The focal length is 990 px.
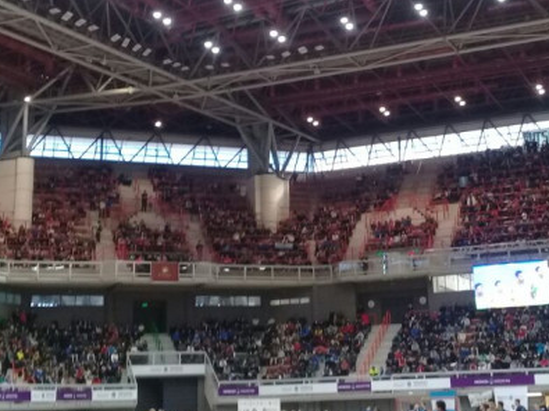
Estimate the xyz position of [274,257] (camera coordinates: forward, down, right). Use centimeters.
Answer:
(5729, 298, 2)

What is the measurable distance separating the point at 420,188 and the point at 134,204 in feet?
58.0

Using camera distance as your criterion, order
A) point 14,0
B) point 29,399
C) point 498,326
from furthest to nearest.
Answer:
point 498,326
point 29,399
point 14,0

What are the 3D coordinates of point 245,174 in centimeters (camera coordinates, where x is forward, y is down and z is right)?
(6463, -207, -190)

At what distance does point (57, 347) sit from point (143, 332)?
6.53 meters

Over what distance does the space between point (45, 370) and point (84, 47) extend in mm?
15189

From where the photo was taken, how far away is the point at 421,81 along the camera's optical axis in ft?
177

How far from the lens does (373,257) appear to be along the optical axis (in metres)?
55.3

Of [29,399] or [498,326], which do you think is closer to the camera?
[29,399]

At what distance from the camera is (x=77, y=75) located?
5281cm

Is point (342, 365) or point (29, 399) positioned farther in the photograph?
point (342, 365)

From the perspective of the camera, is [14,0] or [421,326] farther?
[421,326]

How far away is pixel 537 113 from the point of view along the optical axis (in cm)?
6175

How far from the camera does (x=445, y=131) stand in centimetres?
6452

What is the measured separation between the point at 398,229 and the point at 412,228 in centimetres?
82

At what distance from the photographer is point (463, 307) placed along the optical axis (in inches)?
2124

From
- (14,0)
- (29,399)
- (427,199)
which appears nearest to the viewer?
(14,0)

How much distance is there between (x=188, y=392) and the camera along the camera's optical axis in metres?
51.8

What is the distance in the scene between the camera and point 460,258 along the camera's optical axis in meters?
52.3

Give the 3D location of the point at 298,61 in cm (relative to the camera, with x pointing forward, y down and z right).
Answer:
(4422, -651, 107)

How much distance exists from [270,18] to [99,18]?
745 cm

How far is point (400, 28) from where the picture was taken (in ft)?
144

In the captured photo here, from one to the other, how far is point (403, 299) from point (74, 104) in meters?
21.6
